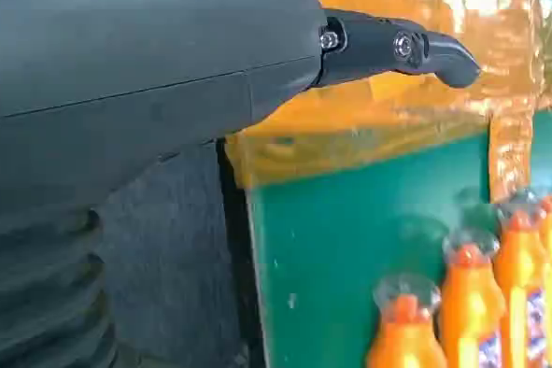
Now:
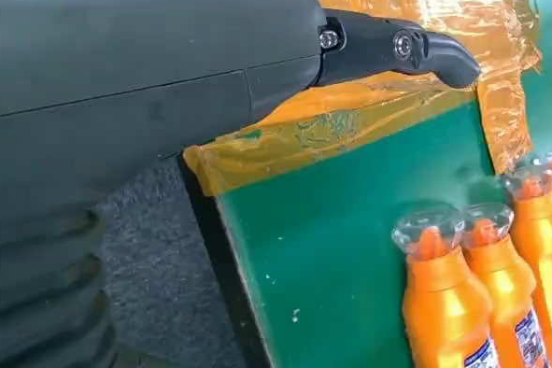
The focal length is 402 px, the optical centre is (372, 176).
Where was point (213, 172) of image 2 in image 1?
[248, 168]
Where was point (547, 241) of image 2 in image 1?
[524, 272]
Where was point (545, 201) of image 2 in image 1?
[530, 235]
